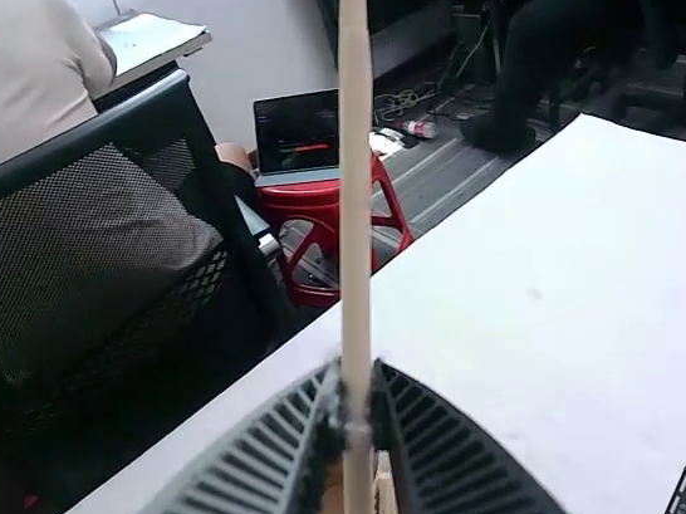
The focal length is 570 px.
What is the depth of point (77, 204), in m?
0.67
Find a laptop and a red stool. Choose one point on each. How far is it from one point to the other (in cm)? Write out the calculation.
Laptop: pixel (297, 125), depth ~ 153.4 cm
Red stool: pixel (313, 202), depth ~ 143.7 cm
Gap across the image ~ 22.9 cm
Depth gap = 153.4 - 143.7 = 9.7 cm
Distance = sqrt(gap across the image**2 + depth gap**2) = sqrt(22.9**2 + 9.7**2) = 24.9 cm
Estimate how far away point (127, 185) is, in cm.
70.3
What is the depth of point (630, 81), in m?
2.28
